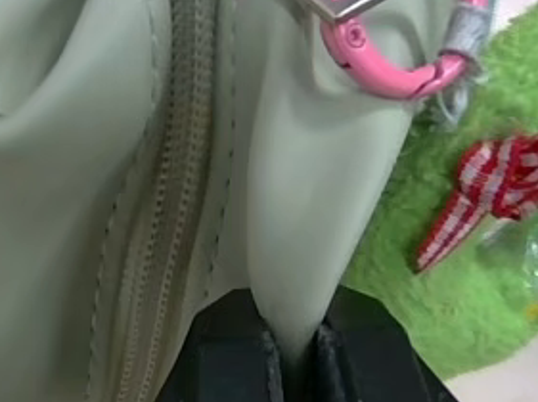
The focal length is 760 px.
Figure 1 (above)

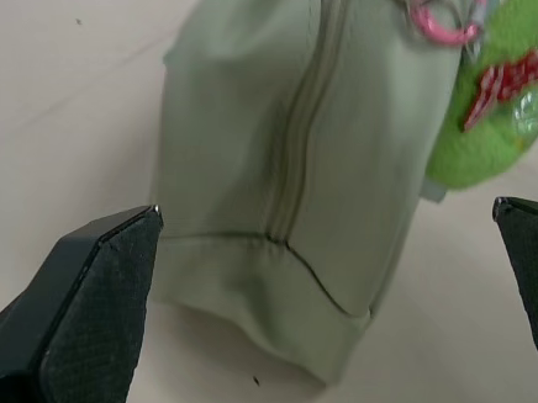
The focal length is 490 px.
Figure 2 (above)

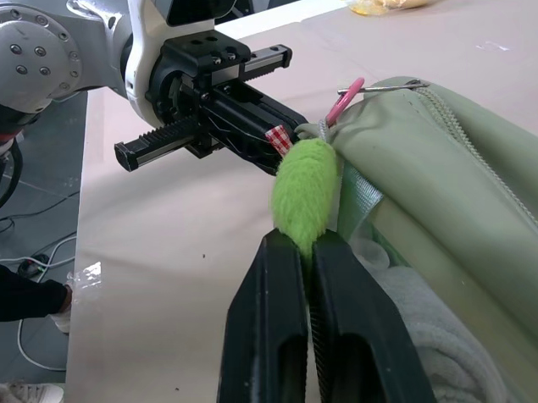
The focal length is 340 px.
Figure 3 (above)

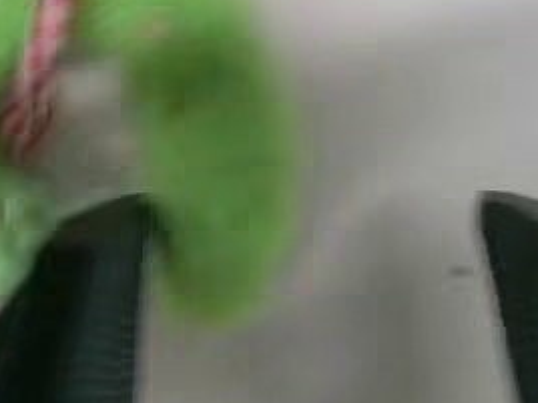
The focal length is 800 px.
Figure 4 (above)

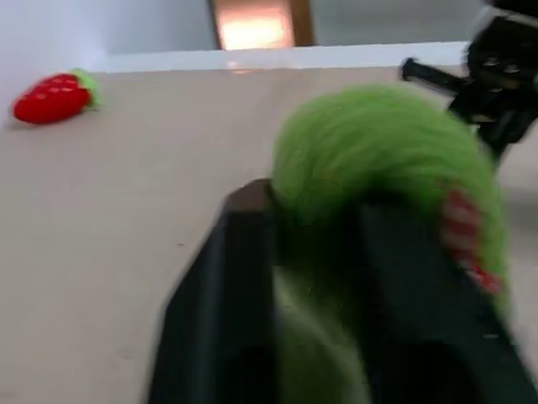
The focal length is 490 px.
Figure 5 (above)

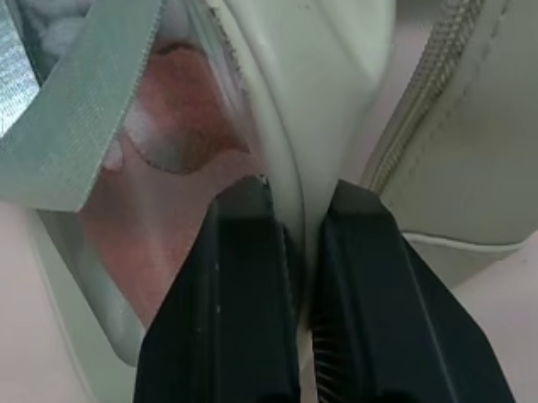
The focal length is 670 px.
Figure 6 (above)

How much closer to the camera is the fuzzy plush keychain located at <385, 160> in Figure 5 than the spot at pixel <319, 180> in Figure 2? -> 6.8 centimeters
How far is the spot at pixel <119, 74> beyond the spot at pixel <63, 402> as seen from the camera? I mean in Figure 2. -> 25.5 centimeters
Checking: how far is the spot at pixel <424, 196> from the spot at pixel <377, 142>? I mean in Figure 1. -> 2.3 centimeters
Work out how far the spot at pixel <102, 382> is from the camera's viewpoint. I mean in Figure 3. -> 22.5 centimeters
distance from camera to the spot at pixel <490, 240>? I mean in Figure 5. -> 8.1 centimeters
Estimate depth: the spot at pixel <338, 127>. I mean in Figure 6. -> 8.4 centimeters
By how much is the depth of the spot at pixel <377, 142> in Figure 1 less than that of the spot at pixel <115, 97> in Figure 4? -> 2.7 centimeters
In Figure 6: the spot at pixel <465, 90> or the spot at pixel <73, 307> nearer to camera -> the spot at pixel <465, 90>
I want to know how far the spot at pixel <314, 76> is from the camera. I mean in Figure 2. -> 13.2 centimeters
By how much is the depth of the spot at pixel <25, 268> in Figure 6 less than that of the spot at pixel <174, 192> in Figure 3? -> 14.6 centimeters
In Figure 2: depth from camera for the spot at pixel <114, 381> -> 7.6 centimeters
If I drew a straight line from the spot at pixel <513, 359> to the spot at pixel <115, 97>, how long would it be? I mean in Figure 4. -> 6.4 centimeters
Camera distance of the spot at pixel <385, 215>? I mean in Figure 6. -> 7.9 centimeters
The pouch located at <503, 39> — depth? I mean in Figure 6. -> 10.4 centimeters
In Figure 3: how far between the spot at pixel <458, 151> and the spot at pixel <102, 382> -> 25.2 centimeters
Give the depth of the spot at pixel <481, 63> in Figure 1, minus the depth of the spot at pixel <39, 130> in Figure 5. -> -53.3 centimeters
